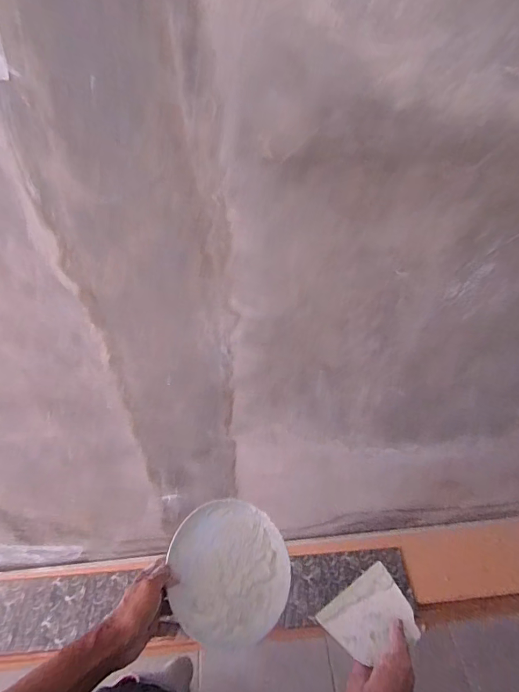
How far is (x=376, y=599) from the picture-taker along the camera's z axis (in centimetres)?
55.9

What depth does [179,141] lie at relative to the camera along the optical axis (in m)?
0.47

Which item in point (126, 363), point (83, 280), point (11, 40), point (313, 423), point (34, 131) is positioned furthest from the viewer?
point (313, 423)

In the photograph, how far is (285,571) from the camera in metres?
0.59

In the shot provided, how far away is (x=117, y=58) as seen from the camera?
0.41 metres

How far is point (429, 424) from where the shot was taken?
39.28 inches

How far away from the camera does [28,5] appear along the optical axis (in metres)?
0.37

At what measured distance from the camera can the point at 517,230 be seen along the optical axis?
23.62 inches

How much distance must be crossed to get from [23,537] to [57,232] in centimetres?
111.8

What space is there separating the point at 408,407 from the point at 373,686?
1.823 feet

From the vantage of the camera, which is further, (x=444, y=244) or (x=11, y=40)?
(x=444, y=244)

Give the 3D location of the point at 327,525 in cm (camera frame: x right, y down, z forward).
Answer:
(22.7, 60.0, 133.5)

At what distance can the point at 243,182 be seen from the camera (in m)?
0.51

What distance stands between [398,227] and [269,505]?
2.956ft

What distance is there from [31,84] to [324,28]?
0.31 meters

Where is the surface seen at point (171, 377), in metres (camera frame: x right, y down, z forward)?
(-0.171, 0.062, 0.772)

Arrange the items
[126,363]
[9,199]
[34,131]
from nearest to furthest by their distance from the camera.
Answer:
[34,131]
[9,199]
[126,363]

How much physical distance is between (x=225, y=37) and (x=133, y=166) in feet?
0.56

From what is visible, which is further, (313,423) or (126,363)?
(313,423)

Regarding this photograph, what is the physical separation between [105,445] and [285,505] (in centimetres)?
57.8

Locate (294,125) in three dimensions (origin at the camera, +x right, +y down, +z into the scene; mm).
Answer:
(41, -258, 469)

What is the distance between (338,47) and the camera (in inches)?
16.43

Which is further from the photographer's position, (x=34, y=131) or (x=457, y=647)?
(x=457, y=647)
